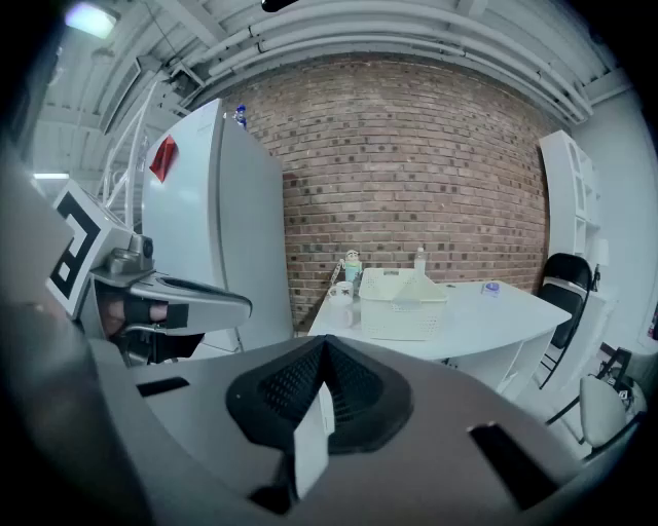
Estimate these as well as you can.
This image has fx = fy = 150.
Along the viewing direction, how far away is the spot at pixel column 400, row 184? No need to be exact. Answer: 31 inches.
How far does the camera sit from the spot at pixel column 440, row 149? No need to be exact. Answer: 28 inches.
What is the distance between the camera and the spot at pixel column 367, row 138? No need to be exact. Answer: 30 inches.
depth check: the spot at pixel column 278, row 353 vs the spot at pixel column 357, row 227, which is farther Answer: The spot at pixel column 357, row 227.
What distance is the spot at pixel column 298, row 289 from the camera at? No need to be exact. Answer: 40 inches.
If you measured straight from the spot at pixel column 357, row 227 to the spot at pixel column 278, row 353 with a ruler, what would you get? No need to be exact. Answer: 34 inches.
